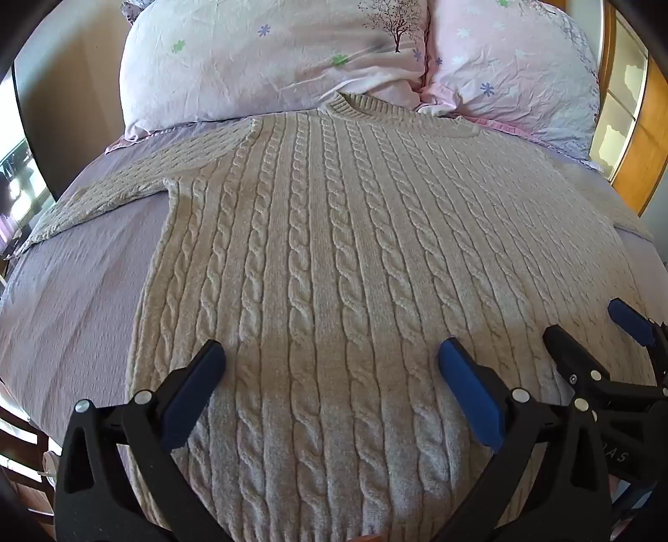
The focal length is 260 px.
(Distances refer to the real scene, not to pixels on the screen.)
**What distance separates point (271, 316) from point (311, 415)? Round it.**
~0.05 meters

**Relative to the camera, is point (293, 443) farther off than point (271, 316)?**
No

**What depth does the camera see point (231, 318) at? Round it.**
~0.13 meters

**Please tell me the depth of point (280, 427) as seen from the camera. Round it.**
~0.10 meters

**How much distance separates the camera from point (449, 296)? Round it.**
~0.13 meters

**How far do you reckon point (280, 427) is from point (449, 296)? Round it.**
~0.11 meters

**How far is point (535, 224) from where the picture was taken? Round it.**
~0.17 meters

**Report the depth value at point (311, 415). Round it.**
~0.10 meters

